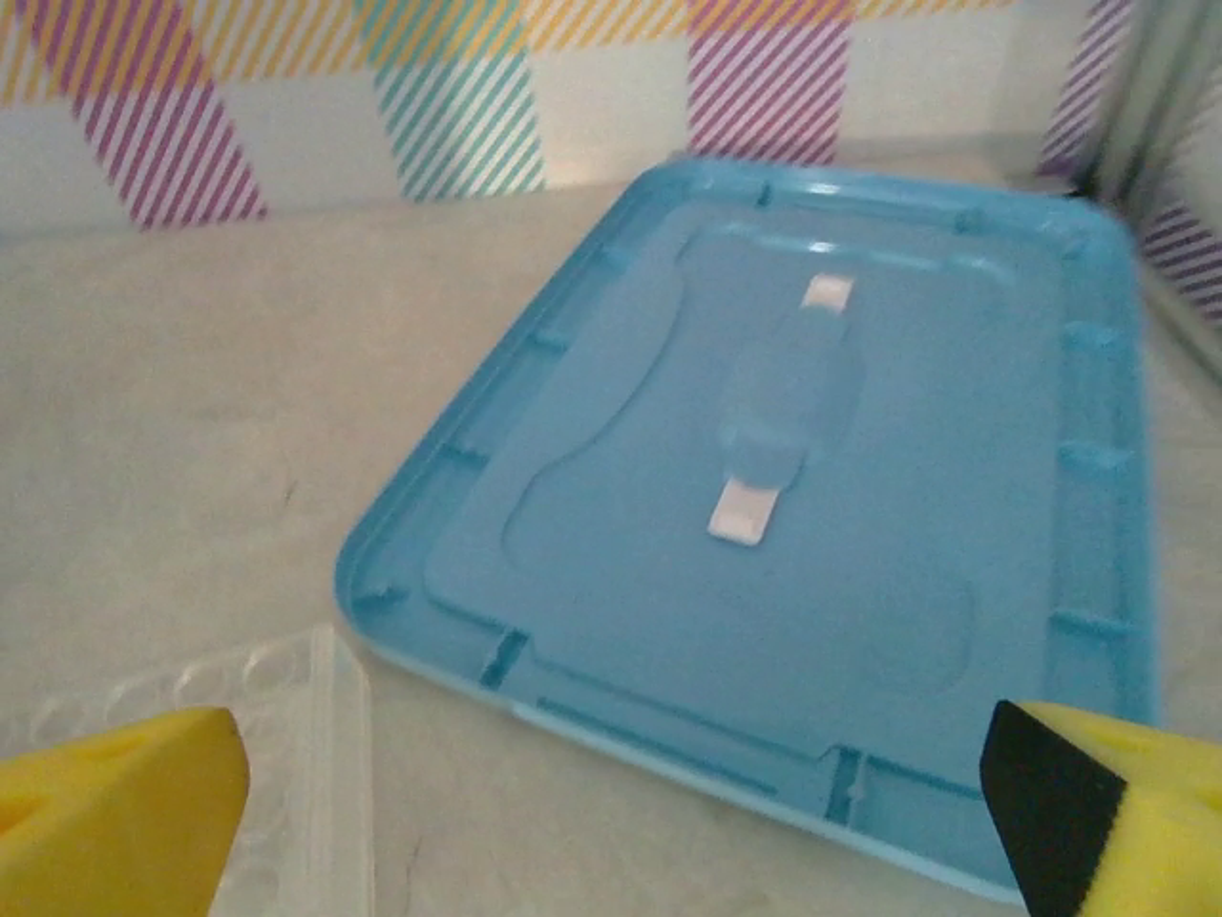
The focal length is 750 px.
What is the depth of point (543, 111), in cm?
42.6
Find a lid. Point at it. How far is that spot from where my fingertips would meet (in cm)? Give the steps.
Where the fingertips would meet: pixel (614, 744), depth ≈ 9.3 cm
Lid: pixel (783, 495), depth ≈ 27.0 cm
Ahead = object depth - fingertip depth = 27.0 - 9.3 = 17.7 cm
Right of the fingertips ≈ 6.4 cm
Down from the fingertips ≈ -2.3 cm
Distance = √(ahead² + right² + down²) = √(17.7² + 6.4² + (-2.3)²) = 19.0 cm
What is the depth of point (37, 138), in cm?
43.0
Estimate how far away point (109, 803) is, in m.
0.070
